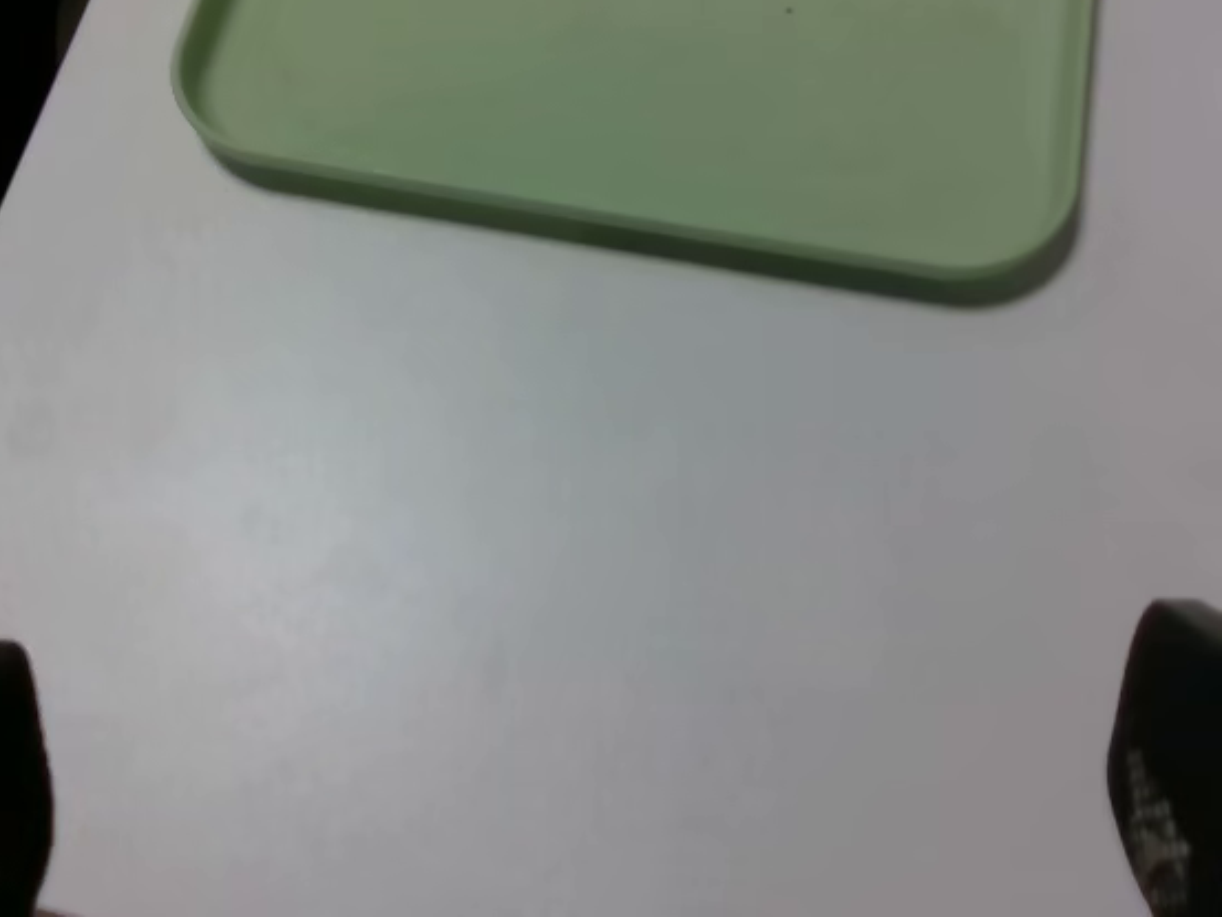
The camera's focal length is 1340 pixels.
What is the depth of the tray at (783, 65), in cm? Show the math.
Real size ~ 26.5 cm
Edge pixels: (173, 78), (1088, 78)
Size in pixels = 1088 - 173 = 915 px
Depth = focal length * real size / size in pixels = 1340 * 26.5 / 915 = 38.8 cm
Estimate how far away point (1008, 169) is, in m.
0.381
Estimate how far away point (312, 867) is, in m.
0.319
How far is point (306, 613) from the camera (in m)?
0.343
